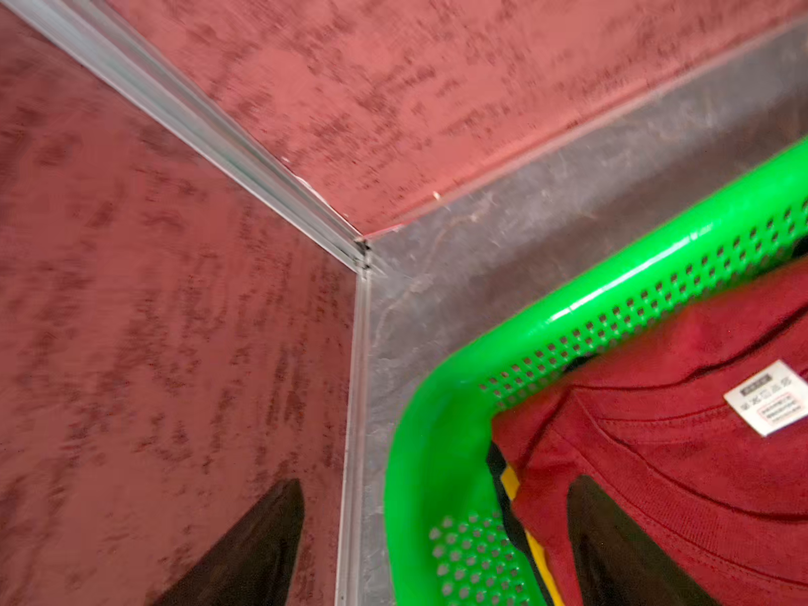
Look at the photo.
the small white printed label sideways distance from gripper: Right: 0.146 metres
